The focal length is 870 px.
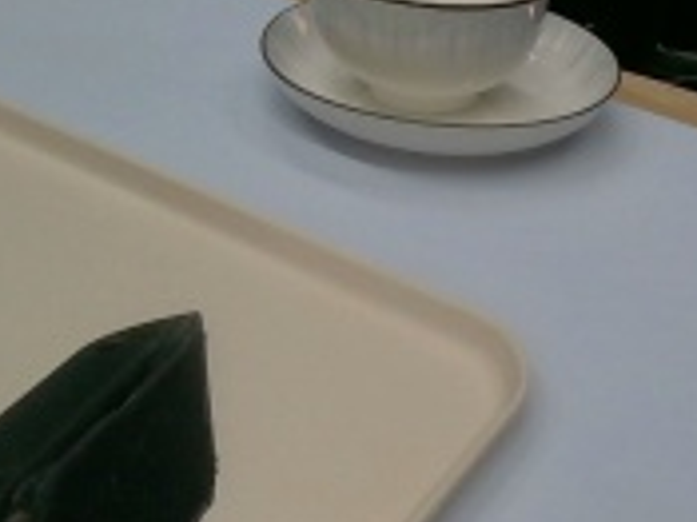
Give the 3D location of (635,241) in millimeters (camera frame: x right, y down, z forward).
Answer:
(123, -9, 360)

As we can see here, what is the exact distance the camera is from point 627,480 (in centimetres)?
25.0

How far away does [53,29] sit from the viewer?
1.731 feet

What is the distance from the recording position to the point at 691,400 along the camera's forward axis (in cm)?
27.9

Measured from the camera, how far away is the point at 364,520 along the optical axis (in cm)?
23.8

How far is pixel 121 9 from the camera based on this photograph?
0.561 meters

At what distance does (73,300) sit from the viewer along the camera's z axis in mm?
316

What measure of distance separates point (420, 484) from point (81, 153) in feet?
0.720

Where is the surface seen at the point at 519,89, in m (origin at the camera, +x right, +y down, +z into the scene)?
(0.088, -0.087, 0.438)

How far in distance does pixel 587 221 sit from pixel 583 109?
0.056m

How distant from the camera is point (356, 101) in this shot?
0.424 metres

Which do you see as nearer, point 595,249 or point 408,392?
point 408,392

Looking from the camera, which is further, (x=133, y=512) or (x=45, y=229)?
(x=45, y=229)

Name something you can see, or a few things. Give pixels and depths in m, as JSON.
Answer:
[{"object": "white cup", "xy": [428, 13], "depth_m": 0.373}]

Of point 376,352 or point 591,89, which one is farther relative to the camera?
point 591,89

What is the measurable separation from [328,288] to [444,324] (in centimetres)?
4.8

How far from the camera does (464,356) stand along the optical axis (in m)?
0.291

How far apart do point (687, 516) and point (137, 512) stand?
0.206 m
